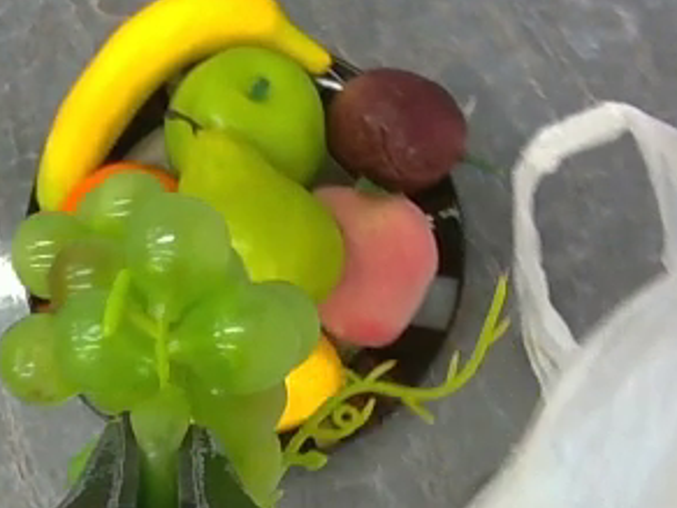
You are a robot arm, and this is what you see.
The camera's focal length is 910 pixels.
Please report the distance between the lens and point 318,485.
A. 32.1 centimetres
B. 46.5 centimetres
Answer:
B. 46.5 centimetres
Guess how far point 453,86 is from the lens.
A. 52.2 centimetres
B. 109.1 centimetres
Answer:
A. 52.2 centimetres
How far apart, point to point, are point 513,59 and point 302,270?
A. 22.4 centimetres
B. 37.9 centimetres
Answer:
A. 22.4 centimetres
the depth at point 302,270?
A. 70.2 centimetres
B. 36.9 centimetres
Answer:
B. 36.9 centimetres
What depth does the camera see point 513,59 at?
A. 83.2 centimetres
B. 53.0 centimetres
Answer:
B. 53.0 centimetres
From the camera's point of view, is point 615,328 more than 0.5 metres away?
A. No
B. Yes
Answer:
A. No
